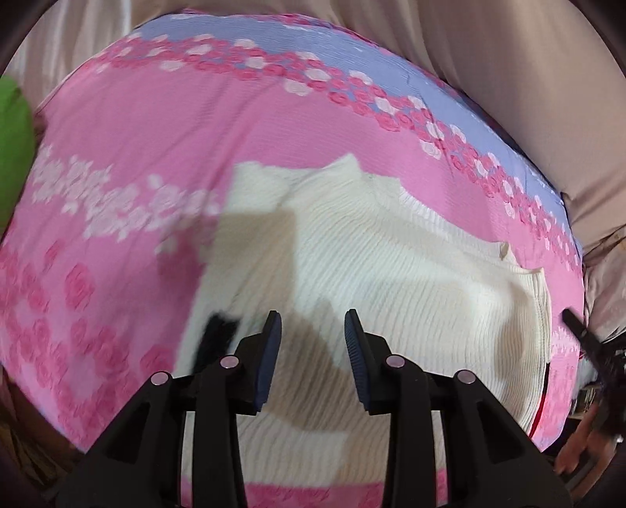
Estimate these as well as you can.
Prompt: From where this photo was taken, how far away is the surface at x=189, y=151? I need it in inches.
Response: 7.2 inches

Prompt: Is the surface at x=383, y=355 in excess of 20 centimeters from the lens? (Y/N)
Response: N

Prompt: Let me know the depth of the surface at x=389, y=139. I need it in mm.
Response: 255 millimeters

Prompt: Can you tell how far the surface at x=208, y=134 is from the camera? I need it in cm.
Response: 19.2 centimeters

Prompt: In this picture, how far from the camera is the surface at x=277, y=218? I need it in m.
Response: 0.151 meters

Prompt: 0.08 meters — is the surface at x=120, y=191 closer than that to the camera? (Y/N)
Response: N

